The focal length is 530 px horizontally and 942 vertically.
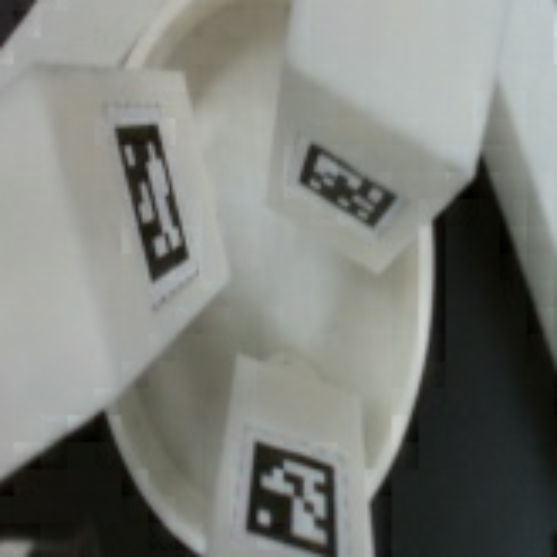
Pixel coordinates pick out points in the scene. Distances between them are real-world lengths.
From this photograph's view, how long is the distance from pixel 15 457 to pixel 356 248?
0.089 metres

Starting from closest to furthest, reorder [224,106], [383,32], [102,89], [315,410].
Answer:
[383,32]
[102,89]
[315,410]
[224,106]

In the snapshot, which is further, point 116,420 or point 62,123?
point 116,420

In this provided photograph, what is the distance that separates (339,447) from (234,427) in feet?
0.088

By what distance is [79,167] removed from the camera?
0.328ft

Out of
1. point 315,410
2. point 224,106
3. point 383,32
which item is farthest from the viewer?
point 224,106

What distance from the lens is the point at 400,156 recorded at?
0.100 metres

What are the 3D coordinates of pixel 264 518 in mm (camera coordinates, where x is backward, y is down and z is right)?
(-116, 29, -3)

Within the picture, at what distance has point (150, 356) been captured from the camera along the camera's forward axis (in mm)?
110

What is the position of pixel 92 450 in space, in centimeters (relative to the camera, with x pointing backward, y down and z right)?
(-18.8, 3.4, -6.5)

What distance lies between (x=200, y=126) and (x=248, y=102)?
0.053 feet

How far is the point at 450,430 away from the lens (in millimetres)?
190

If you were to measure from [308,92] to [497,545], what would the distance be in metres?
0.143

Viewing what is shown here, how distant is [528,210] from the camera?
16.8cm

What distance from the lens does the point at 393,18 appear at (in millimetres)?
91

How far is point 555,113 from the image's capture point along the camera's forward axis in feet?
0.506

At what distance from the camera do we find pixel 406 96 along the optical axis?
0.301 ft

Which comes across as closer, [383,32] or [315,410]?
[383,32]

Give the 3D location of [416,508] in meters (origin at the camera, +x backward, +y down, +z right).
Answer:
(-0.192, 0.047, 0.050)

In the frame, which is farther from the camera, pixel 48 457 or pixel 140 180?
pixel 48 457

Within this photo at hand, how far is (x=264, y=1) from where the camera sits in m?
0.172

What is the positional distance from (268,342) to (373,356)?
35 millimetres

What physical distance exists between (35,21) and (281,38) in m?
0.072
